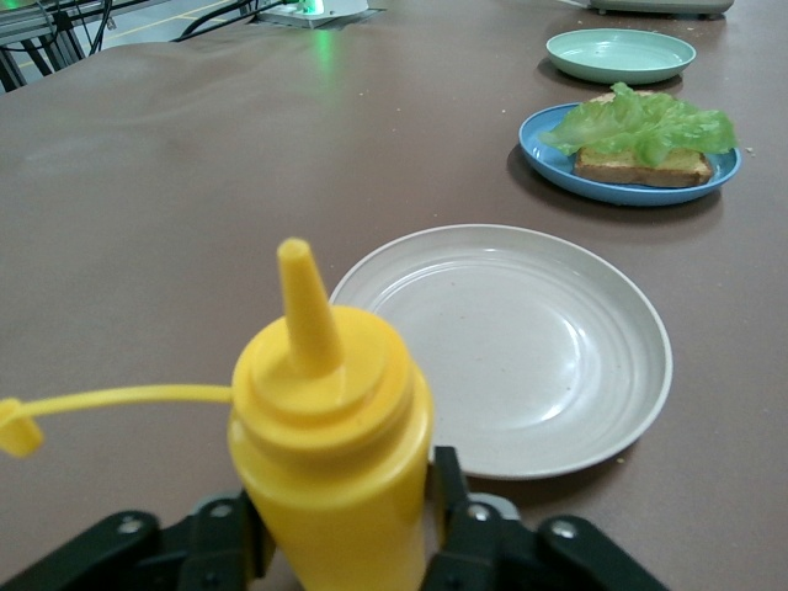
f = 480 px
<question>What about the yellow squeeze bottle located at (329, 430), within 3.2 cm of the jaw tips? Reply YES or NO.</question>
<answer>NO</answer>
